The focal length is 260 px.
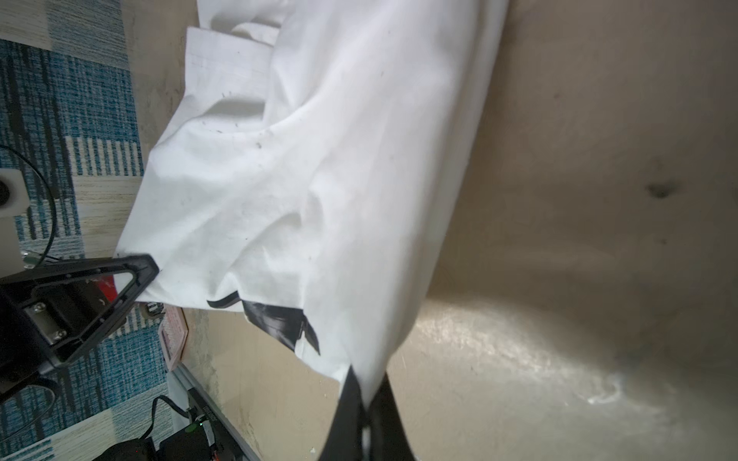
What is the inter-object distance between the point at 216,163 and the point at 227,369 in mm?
288

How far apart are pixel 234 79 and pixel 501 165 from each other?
19.1 centimetres

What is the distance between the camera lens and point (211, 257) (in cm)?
19.5

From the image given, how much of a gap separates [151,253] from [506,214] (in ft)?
0.813

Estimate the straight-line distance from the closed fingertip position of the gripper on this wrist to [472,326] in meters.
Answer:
0.060

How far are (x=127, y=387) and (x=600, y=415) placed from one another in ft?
2.723

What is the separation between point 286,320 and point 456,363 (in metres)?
0.095

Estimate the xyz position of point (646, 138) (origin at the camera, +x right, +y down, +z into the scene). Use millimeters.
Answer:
(87, -26, 80)

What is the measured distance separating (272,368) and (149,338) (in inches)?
21.35

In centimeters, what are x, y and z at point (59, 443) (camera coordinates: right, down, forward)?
(-59.7, 39.4, 50.3)

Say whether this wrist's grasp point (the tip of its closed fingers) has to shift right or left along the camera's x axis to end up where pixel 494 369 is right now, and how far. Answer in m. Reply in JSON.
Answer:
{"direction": "right", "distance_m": 0.061}

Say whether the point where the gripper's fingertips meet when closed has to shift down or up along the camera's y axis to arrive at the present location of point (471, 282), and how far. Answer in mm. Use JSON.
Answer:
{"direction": "up", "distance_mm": 27}

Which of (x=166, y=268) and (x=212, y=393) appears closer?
(x=166, y=268)

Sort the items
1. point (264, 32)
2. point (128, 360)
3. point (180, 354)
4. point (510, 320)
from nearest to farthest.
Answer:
point (510, 320)
point (264, 32)
point (180, 354)
point (128, 360)

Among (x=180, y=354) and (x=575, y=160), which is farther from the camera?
(x=180, y=354)

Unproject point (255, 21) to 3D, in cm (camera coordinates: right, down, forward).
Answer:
(-7.7, -13.6, 18.1)

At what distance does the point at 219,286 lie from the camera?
0.615ft

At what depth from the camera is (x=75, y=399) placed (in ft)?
1.701

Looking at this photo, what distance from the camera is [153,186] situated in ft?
0.687

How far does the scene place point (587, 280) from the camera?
9.4 cm

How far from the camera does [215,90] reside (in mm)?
202

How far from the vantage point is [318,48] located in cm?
12.8

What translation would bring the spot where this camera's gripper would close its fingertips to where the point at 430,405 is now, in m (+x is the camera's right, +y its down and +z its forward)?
(0.038, 0.043, 0.051)

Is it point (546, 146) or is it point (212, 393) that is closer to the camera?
point (546, 146)

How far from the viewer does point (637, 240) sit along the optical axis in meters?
0.084

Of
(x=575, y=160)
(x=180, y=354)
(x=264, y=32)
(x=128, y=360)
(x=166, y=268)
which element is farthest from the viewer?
(x=128, y=360)

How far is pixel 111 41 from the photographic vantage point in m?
0.536
